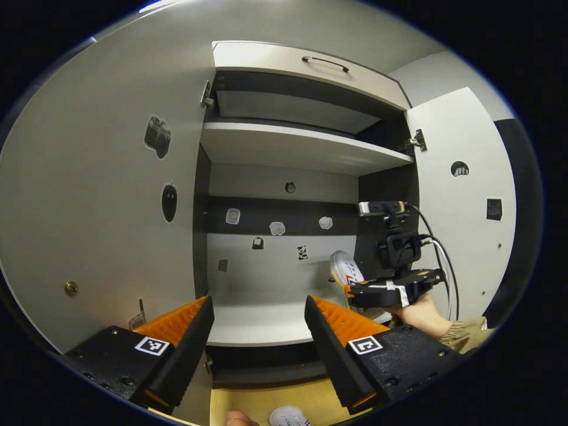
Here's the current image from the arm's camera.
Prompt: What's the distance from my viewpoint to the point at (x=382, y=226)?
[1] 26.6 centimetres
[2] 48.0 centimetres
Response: 2

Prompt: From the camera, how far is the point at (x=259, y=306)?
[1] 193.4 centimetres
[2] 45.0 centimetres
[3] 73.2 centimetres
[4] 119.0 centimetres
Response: 2

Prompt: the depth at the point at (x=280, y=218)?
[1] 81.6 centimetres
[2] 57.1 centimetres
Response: 2

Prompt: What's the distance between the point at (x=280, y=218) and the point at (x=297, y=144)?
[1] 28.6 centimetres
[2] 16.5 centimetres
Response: 1

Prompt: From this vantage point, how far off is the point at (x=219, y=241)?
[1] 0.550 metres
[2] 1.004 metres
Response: 1

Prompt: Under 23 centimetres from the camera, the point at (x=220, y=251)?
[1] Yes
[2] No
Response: 2

